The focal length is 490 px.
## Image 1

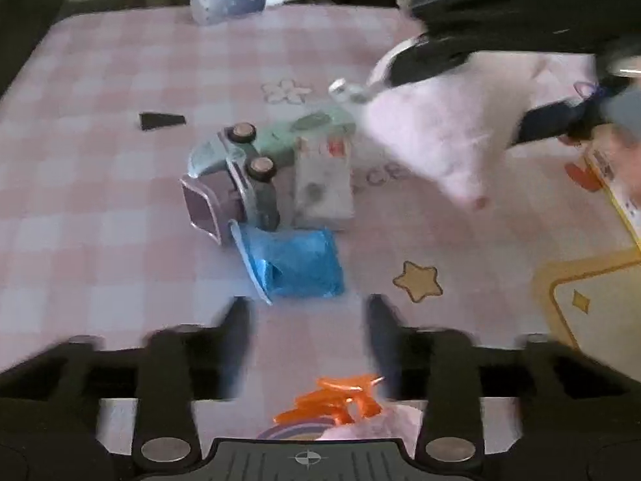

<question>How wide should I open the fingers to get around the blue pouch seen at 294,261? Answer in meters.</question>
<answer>0.044 metres</answer>
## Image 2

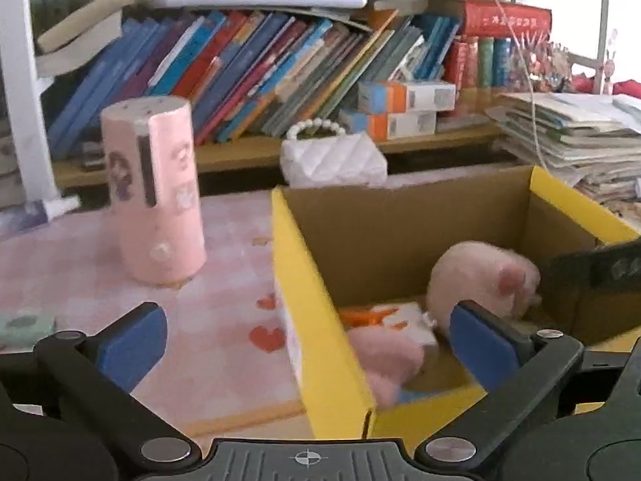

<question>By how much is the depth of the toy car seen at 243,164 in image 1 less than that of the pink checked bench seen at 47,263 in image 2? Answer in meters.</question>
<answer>0.221 metres</answer>
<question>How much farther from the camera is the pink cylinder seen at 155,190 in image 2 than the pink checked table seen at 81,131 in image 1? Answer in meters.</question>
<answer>0.082 metres</answer>
